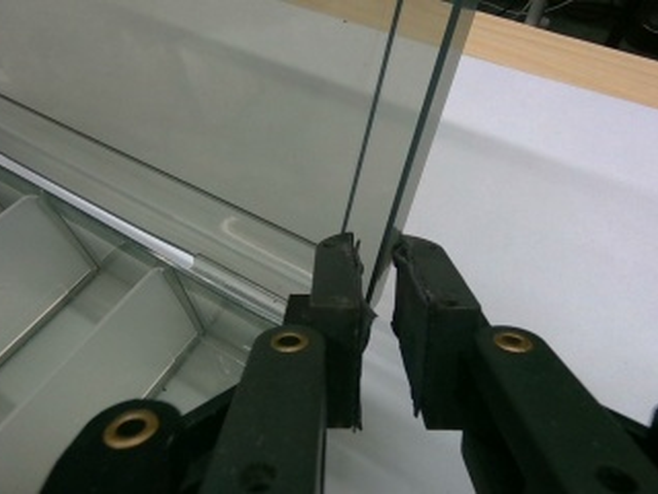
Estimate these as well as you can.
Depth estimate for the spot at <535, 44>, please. 29.1 cm
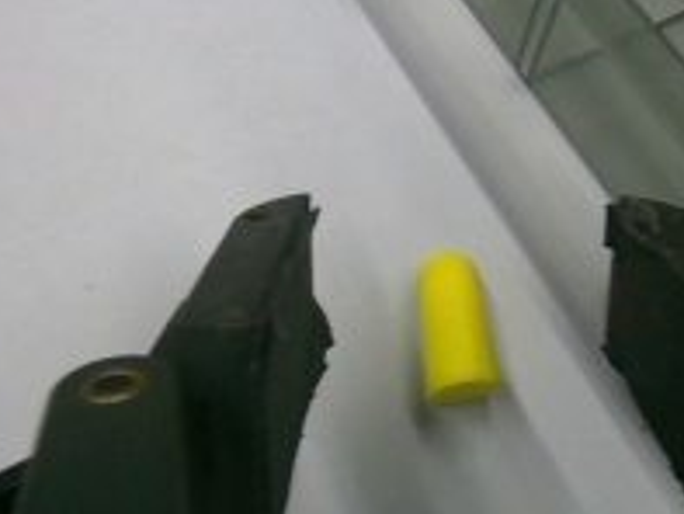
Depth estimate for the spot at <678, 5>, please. 15.5 cm
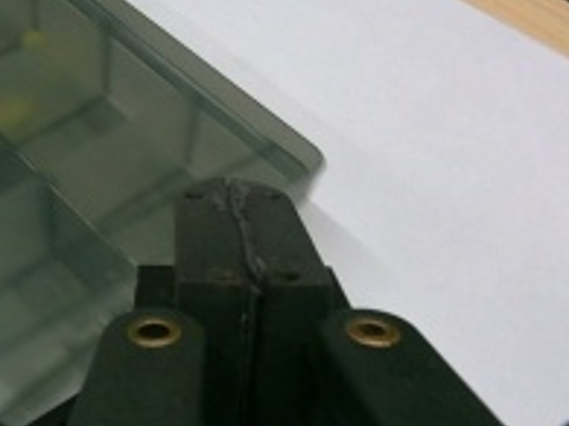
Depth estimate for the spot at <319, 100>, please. 28.5 cm
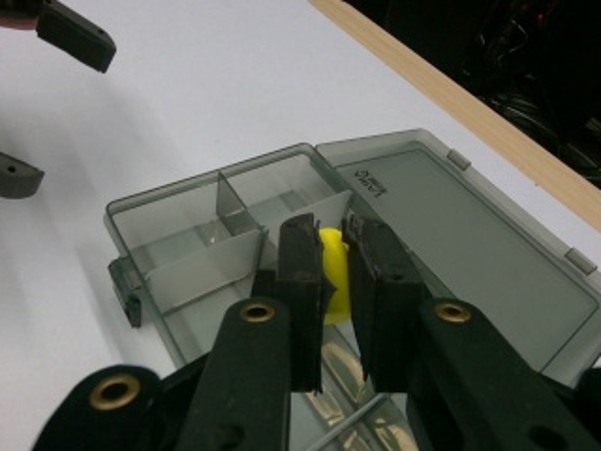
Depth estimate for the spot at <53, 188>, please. 25.5 cm
